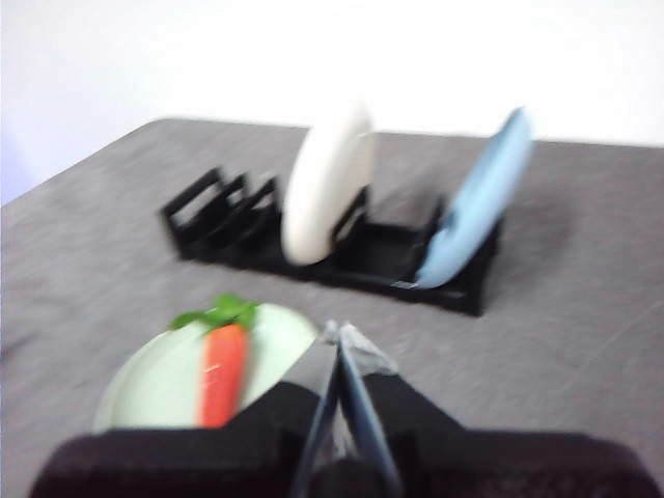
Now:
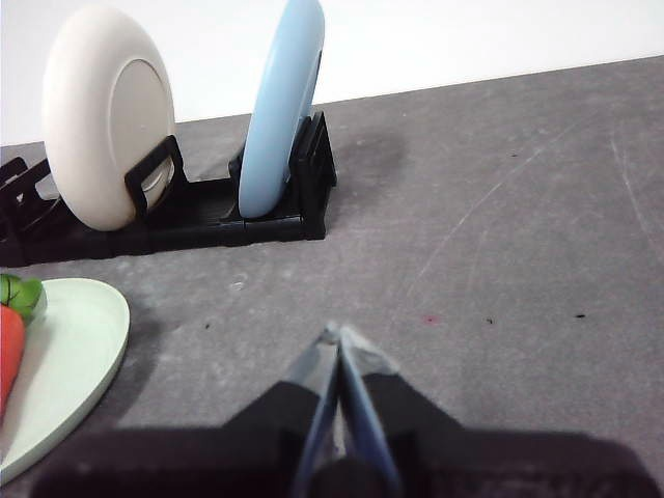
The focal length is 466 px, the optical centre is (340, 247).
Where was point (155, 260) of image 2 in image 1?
[337, 297]
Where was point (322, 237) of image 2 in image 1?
[478, 314]
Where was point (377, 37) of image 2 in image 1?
[569, 88]
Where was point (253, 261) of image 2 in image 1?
[417, 325]
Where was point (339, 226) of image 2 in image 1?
[495, 308]
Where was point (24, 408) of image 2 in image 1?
hidden
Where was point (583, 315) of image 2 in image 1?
out of view
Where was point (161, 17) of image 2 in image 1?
[363, 38]
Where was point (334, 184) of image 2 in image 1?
[496, 253]
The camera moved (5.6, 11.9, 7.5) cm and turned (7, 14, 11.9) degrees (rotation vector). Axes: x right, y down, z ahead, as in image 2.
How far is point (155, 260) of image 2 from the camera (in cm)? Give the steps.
In image 1: (337, 297)
Lens distortion: small
Without the rotation = (337, 297) rotated by (-7, -14, -11.9) degrees = (237, 370)
Shift in y = 370 − 260 = 110 px
Pixels from centre = 370 − 247 = 123 px
Depth = (focal length × move down − pixels from centre × move ahead) ÷ shift = (466 × 11.9 − 123 × 7.5) ÷ 110 = (5545.4 − 922.5) ÷ 110 = 4622.9 ÷ 110 = 42.0 cm
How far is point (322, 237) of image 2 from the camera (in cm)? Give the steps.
In image 1: (478, 314)
Lens distortion: small
Without the rotation = (478, 314) rotated by (-7, -14, -11.9) degrees = (379, 351)
Shift in y = 351 − 237 = 114 px
Pixels from centre = 351 − 247 = 104 px
Depth = (focal length × move down − pixels from centre × move ahead) ÷ shift = (466 × 11.9 − 104 × 7.5) ÷ 114 = (5545.4 − 780) ÷ 114 = 4765.4 ÷ 114 = 41.8 cm
